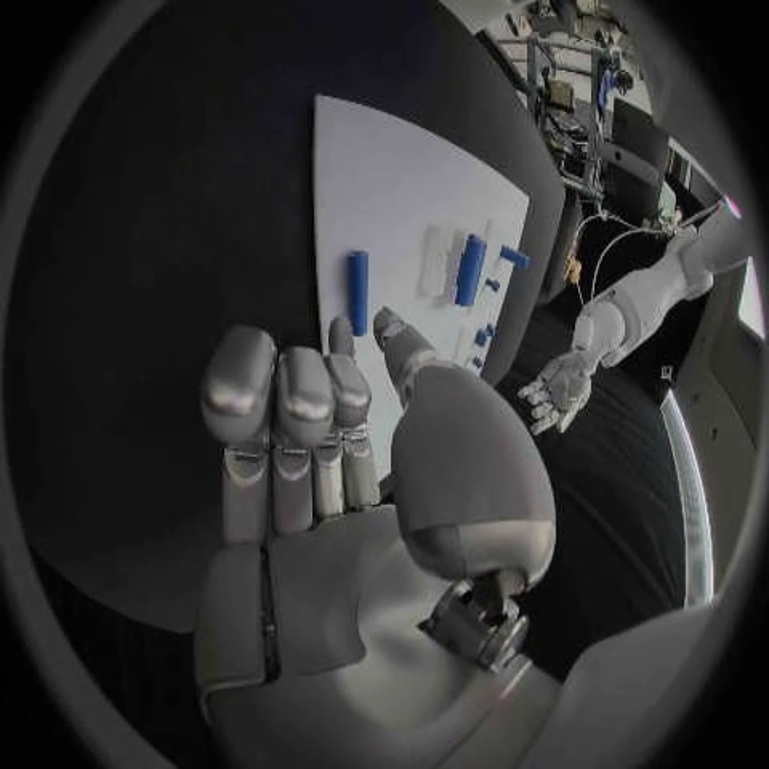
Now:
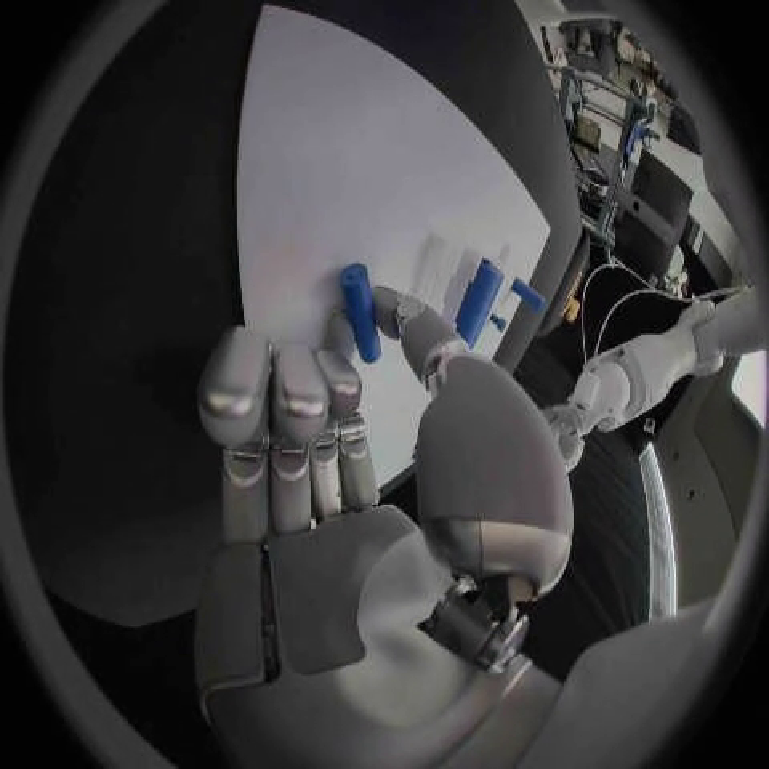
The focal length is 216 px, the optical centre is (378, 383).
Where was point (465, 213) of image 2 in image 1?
[452, 205]
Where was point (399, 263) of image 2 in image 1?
[410, 248]
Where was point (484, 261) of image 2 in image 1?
[471, 236]
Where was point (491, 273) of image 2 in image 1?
[476, 244]
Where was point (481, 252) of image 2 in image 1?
[467, 229]
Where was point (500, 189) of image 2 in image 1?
[476, 179]
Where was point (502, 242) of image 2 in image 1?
[485, 219]
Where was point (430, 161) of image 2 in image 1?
[423, 175]
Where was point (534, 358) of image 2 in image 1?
[539, 323]
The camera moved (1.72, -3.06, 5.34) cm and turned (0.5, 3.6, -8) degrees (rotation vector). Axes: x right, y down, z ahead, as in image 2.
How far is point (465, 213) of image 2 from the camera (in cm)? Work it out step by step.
Match in image 1: (452, 205)
Lens distortion: too large to triangulate
Depth by eye ≈ 12.8 cm
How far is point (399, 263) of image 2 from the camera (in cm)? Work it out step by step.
Match in image 1: (410, 248)
Lens distortion: too large to triangulate
Depth by eye ≈ 12.2 cm
